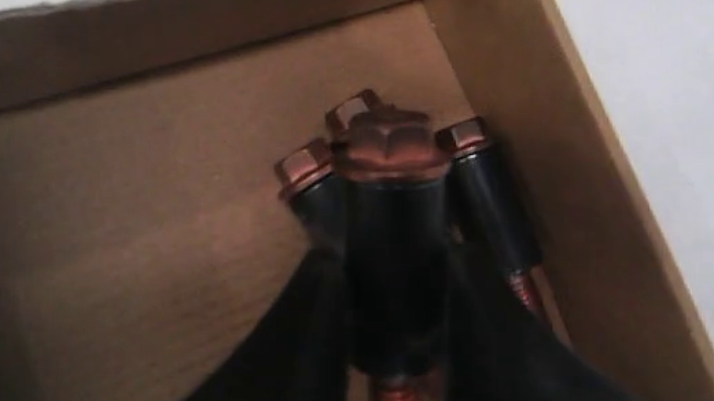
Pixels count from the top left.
Of the copper bolt @ 393,398 and the copper-coloured bolt @ 308,165, which is a longer way from the camera?
1) the copper-coloured bolt
2) the copper bolt
1
What's the range from the camera to the cardboard box @ 125,241?
1) 296 millimetres
2) 97 millimetres
3) 55 millimetres
4) 169 millimetres
4
What's the actual width across the copper-coloured bolt @ 308,165?
15 millimetres.
Along the viewing direction, how far away is the coppery hex bolt @ 463,138?
1) 111 millimetres
2) 189 millimetres
3) 322 millimetres
2
